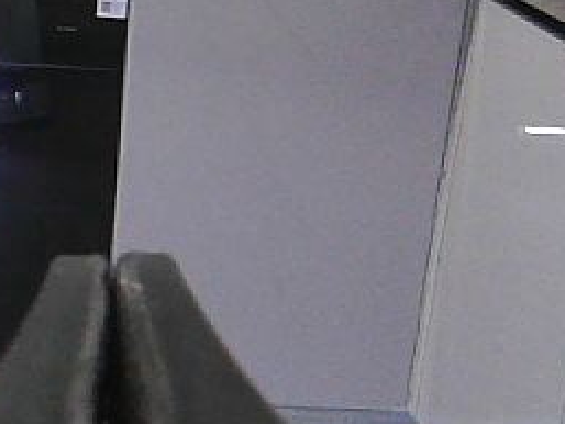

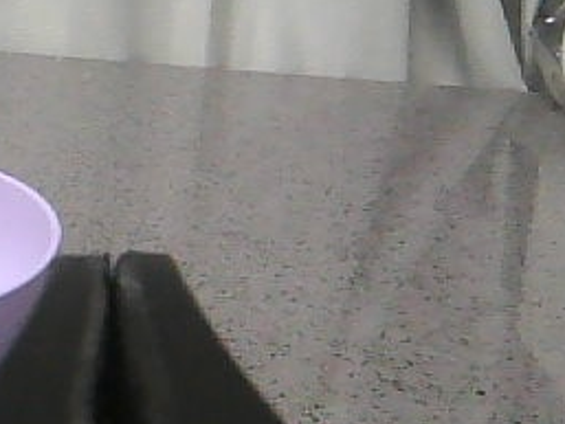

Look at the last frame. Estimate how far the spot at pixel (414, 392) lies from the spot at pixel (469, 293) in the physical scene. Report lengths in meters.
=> The Euclidean distance from the spot at pixel (469, 293) to the spot at pixel (414, 392) measures 0.10 m.
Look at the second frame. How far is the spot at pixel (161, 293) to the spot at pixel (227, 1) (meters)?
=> From the spot at pixel (161, 293) to the spot at pixel (227, 1) it is 0.72 m.
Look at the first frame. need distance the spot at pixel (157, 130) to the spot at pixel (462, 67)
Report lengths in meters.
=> Straight-line distance, the spot at pixel (157, 130) to the spot at pixel (462, 67): 0.41 m.
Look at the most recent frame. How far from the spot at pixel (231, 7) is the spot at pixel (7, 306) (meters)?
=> The Euclidean distance from the spot at pixel (7, 306) to the spot at pixel (231, 7) measures 0.52 m.
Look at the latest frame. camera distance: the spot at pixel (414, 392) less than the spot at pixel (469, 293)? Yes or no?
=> Yes.
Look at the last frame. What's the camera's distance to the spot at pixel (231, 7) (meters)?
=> The camera's distance to the spot at pixel (231, 7) comes out to 0.81 m.
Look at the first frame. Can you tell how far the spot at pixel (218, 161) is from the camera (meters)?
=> The spot at pixel (218, 161) has a depth from the camera of 1.49 m.
